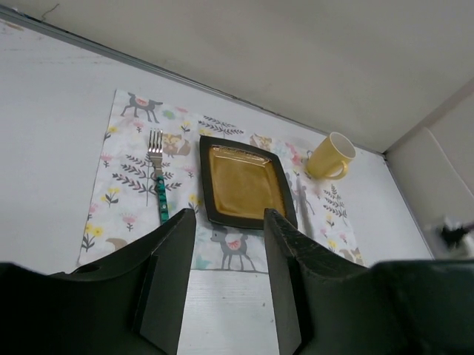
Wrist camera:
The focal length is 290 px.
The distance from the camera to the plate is 587 mm.
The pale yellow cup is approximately 87 mm in width.
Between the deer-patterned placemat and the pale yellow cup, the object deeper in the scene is the pale yellow cup.
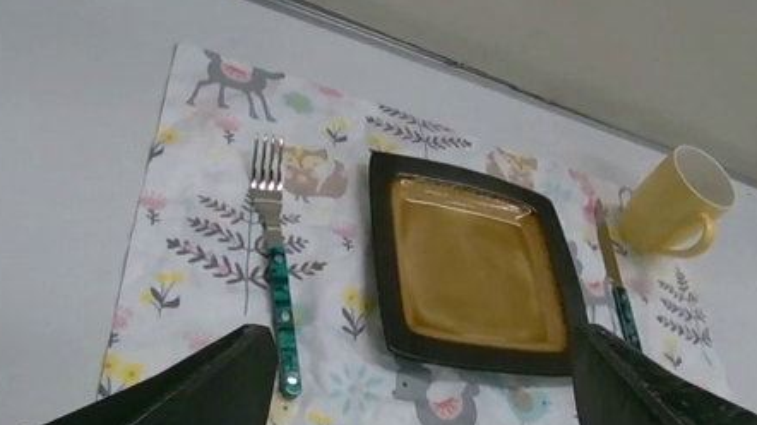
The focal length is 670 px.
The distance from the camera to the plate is 570 mm.
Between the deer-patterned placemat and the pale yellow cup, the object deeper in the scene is the pale yellow cup.
